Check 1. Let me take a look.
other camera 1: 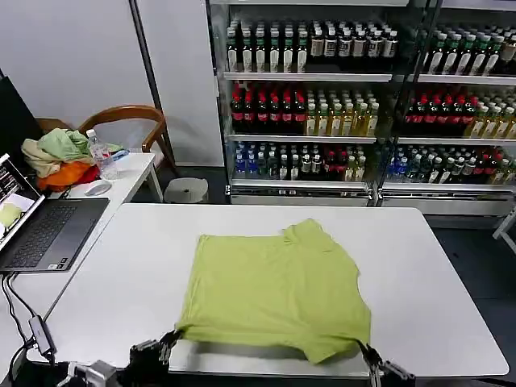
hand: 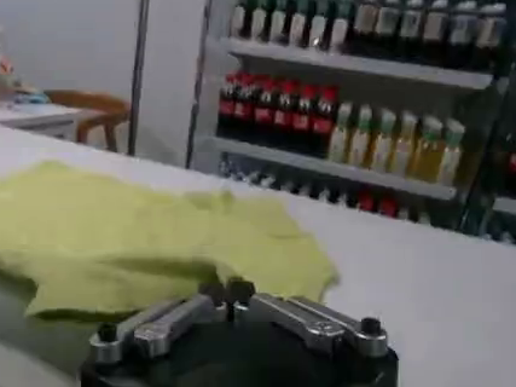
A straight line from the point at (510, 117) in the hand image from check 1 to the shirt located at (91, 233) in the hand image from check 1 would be 3.9 ft long.
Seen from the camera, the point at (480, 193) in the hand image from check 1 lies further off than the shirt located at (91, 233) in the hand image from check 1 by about 2.6 ft.
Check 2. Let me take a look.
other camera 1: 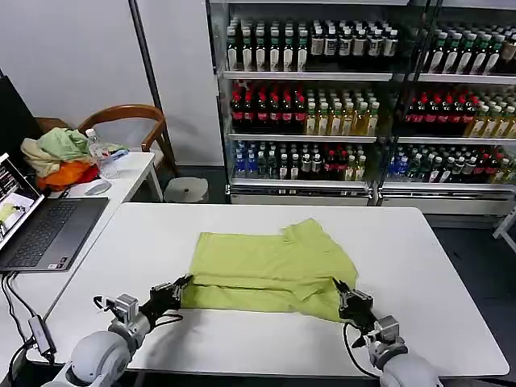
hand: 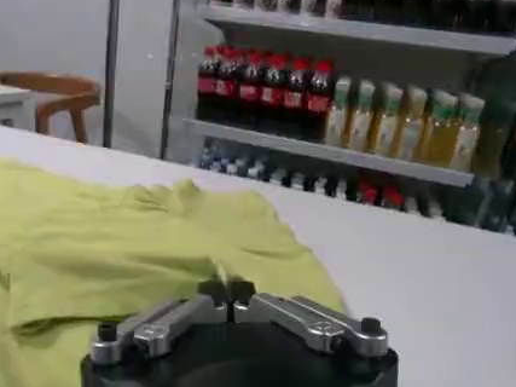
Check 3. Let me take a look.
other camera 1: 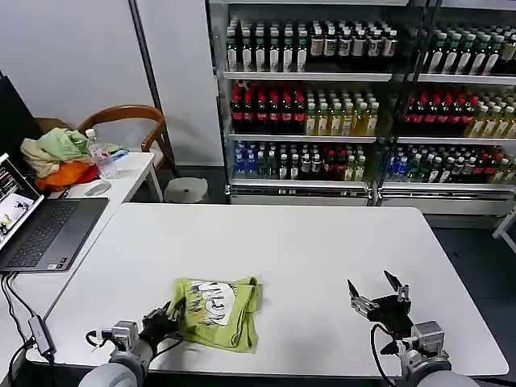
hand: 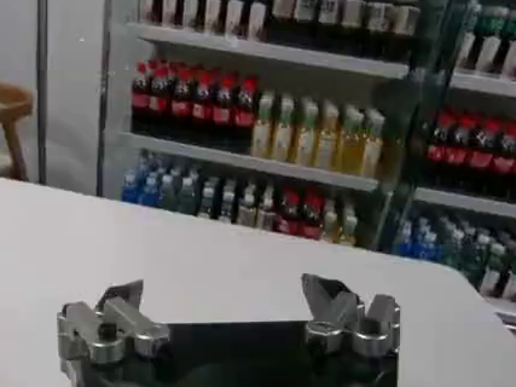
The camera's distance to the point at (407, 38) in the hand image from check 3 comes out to 4.1 ft.
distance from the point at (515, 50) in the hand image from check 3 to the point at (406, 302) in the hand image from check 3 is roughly 3.4 ft
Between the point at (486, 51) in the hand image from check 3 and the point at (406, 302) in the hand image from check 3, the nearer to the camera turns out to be the point at (406, 302) in the hand image from check 3.
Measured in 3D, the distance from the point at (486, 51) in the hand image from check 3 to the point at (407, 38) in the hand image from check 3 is 0.7 ft.
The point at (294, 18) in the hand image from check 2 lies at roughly 3.9 ft from the camera.
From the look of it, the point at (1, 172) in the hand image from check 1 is 2.0 ft from the camera.
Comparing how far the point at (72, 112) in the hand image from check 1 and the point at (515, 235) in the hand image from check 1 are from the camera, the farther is the point at (515, 235) in the hand image from check 1.
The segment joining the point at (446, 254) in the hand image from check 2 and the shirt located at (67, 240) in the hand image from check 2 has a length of 1.3 ft.
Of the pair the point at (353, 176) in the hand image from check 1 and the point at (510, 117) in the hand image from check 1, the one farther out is the point at (353, 176) in the hand image from check 1.
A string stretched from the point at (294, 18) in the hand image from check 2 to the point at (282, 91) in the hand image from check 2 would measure 0.7 ft.
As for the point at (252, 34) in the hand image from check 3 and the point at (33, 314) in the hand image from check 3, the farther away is the point at (252, 34) in the hand image from check 3.
